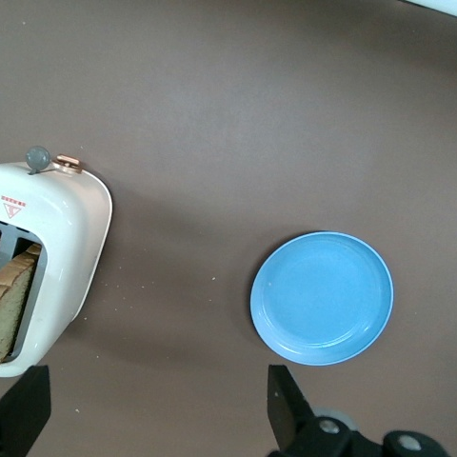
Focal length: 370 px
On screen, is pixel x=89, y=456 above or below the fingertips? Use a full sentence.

Pixel x=89, y=456 appears below the fingertips in the picture.

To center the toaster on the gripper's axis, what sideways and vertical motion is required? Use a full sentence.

To aim the arm at the toaster, jog it 0.114 metres to the left and 0.072 metres up.

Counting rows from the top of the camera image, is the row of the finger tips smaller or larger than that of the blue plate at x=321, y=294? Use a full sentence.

The row number is larger for the finger tips.

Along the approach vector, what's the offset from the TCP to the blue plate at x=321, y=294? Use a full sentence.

Depth-wise, along the approach, the blue plate lies in front of the fingers by 0.366 metres.

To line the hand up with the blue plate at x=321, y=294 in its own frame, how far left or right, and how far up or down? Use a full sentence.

In the gripper's own frame, pointing the fingers straight at the blue plate at x=321, y=294 calls for a shift of 0.209 metres to the right and 0.060 metres down.

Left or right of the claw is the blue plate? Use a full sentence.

To grasp the blue plate, the jaws have to slide right.

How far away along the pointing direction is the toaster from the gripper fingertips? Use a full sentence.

Counting only the direction the gripper points, the toaster is ahead of the jaw tips by 0.195 metres.

